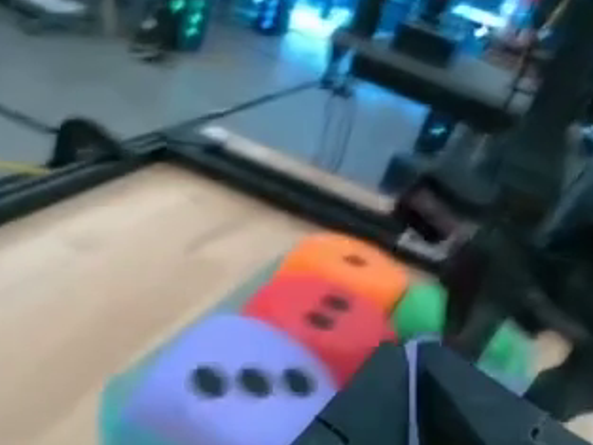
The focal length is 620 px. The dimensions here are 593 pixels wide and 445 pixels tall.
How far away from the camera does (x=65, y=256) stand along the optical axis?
47.9 centimetres

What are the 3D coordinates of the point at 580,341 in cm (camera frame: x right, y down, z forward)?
(13.0, 5.5, 26.7)

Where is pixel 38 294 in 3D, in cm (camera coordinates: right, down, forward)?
(-17.2, 4.9, 42.7)

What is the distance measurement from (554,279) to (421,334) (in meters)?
0.126

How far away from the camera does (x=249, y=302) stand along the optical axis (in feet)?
1.146

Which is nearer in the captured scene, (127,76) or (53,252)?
(53,252)

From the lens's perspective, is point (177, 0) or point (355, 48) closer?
point (355, 48)

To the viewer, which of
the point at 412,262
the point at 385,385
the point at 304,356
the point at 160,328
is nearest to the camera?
the point at 385,385

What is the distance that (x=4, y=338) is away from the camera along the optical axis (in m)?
0.380

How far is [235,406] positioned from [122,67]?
414.2cm

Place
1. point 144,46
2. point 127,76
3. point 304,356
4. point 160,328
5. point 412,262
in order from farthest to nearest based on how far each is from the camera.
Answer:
point 144,46 > point 127,76 > point 412,262 > point 160,328 > point 304,356

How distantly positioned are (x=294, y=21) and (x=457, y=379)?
510.1cm

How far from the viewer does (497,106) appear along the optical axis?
0.985 meters

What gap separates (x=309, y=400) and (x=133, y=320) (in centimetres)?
19.1

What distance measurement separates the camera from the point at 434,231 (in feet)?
0.980

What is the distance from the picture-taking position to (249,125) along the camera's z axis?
3.620m

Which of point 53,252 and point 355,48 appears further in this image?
point 355,48

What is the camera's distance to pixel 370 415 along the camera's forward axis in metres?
0.074

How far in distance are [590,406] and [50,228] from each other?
41.6 cm

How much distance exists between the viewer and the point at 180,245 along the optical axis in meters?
0.546

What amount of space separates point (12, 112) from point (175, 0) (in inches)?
84.10

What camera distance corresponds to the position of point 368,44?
3.530ft

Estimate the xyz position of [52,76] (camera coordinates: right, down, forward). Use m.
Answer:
(-1.328, -0.794, 3.530)
